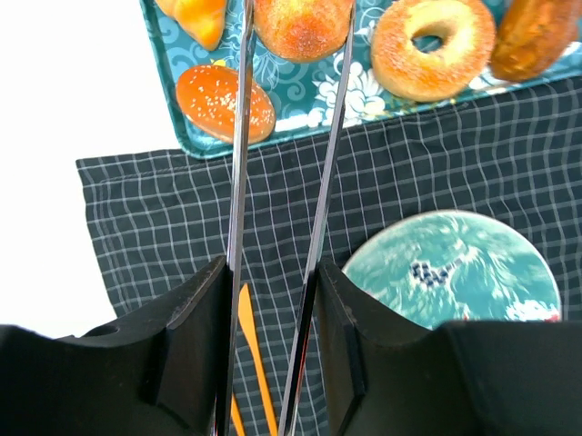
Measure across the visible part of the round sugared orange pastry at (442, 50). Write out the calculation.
True size ~ 9.4 cm
Edge pixels: (371, 50), (491, 50)
Size in pixels = 491 - 371 = 120 px
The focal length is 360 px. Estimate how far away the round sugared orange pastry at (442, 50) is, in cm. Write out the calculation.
Depth = focal length * true size / size in pixels = 360 * 9.4 / 120 = 28.2 cm
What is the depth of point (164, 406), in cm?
6.7
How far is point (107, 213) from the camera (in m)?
0.33
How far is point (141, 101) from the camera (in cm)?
31.6
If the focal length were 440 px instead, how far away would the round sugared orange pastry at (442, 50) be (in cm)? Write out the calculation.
Depth = focal length * true size / size in pixels = 440 * 9.4 / 120 = 34.5 cm
